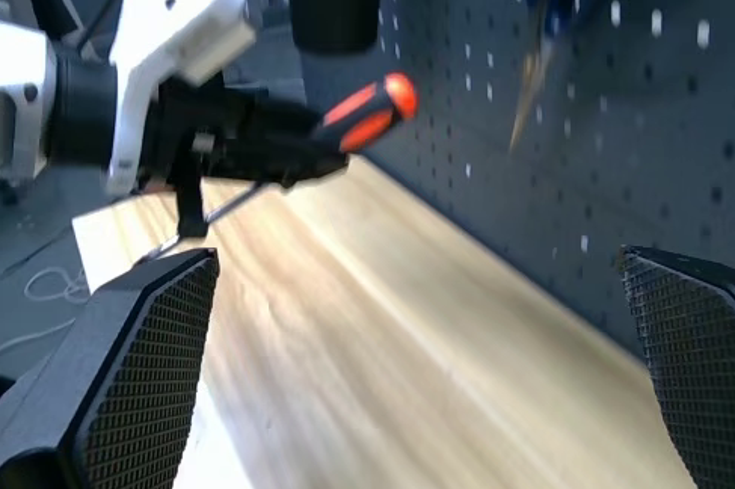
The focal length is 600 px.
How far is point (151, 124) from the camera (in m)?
0.252
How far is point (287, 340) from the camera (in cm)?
42.2
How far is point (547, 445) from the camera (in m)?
0.335
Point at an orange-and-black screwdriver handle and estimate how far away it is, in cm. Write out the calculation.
Position in the image: (384, 104)
Edges: (321, 144), (412, 87)
Apparent size = √((412 - 321)² + (144 - 87)²) = 107 px
Actual size ≈ 5.4 cm
Depth = focal length · actual size / apparent size = 600 · 5.4 / 107 = 30.3 cm
